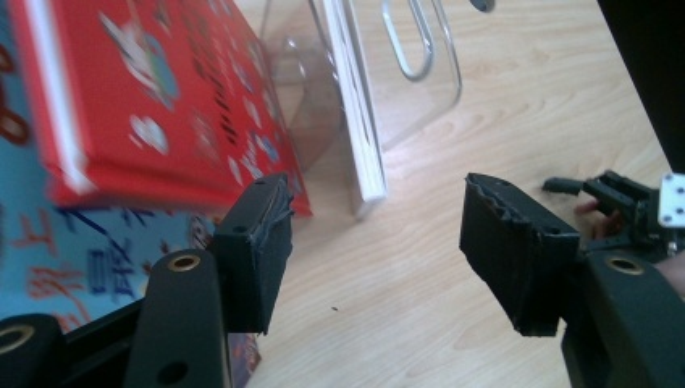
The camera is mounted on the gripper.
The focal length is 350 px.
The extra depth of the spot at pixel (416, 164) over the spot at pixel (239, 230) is 12.1 in.
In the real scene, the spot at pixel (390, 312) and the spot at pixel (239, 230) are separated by 11.4 in, point to point.
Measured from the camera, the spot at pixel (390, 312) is 13.2 in away.
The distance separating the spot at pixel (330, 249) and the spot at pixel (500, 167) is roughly 9.4 in.
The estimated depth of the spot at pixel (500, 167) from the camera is 16.7 in.
